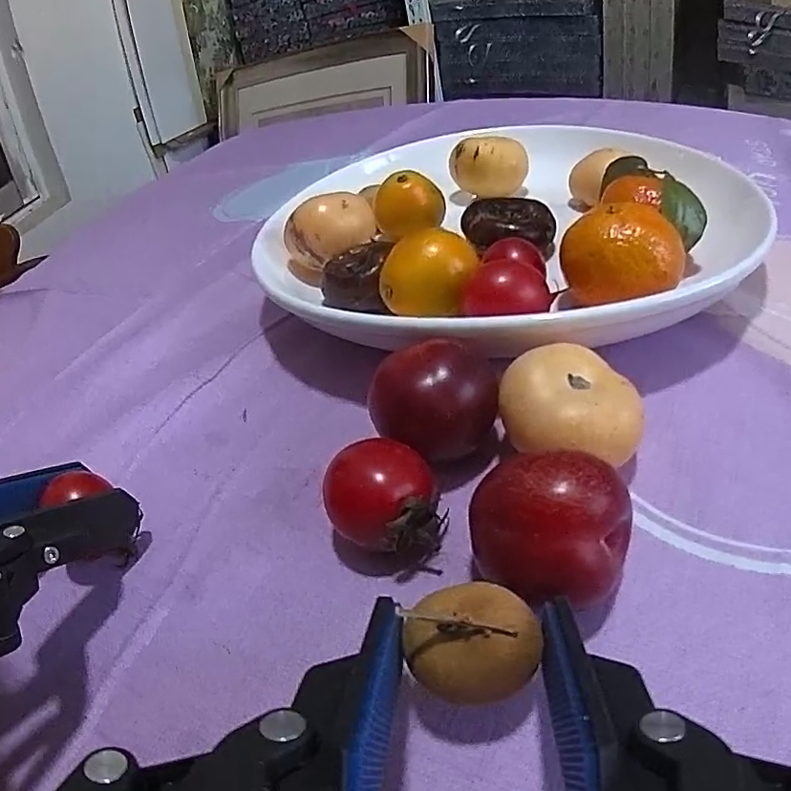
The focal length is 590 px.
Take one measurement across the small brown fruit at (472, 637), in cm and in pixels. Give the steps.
Real span ≈ 2.5 cm
Edge pixels: (472, 583), (472, 704)
Span in the image = 704 - 583 = 121 px
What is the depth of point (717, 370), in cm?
20.8
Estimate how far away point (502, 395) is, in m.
0.172
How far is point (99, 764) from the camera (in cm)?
6.0
